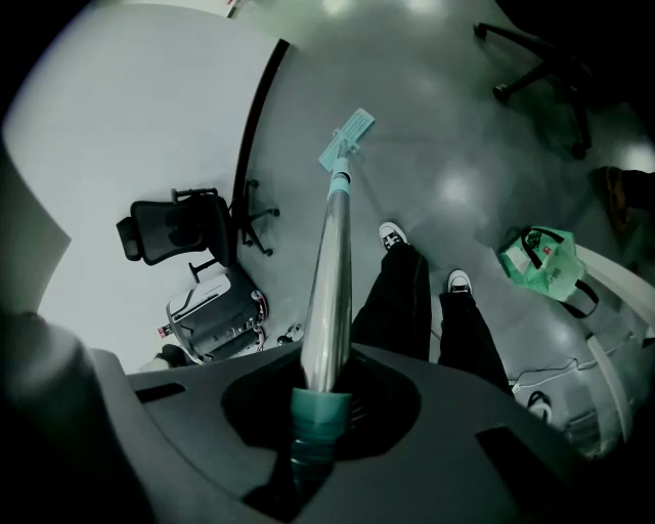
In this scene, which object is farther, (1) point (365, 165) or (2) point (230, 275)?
(2) point (230, 275)

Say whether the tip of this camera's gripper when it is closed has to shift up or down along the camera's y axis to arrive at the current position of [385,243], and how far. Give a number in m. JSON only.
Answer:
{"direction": "up", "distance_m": 0.145}

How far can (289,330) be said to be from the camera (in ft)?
5.12

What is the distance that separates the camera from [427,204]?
568 mm

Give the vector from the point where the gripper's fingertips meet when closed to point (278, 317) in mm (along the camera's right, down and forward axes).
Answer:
(-570, 589, 1607)

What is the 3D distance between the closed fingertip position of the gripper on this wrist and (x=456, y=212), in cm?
71.4

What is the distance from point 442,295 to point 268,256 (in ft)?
4.46

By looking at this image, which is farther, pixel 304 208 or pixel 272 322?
pixel 272 322

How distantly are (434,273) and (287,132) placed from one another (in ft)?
4.06

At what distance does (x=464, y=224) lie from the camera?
1.647 feet

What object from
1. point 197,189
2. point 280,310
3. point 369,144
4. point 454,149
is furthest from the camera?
point 280,310

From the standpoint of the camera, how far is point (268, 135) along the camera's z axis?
945mm

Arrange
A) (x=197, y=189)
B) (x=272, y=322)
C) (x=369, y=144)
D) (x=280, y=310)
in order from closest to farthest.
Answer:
(x=369, y=144) → (x=197, y=189) → (x=280, y=310) → (x=272, y=322)

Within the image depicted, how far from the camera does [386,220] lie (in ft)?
2.29

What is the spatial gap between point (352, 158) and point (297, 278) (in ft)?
3.10

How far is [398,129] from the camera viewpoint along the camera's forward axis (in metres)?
0.52

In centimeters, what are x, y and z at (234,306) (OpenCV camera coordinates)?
(-103.0, 48.0, 152.6)

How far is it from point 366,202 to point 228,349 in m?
2.51

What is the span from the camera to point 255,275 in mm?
1714

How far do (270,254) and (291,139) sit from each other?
0.93m

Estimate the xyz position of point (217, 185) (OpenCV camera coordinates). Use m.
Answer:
(-0.975, -0.685, 1.108)

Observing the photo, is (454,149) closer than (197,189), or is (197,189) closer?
(454,149)

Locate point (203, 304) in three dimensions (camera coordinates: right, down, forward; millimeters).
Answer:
(-1339, 443, 1363)

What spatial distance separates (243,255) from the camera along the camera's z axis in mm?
1737

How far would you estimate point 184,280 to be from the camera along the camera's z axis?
1.37 meters

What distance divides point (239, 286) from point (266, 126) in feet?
5.43

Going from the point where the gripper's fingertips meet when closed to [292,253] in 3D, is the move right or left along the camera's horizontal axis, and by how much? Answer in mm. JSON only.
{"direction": "left", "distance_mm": 273}
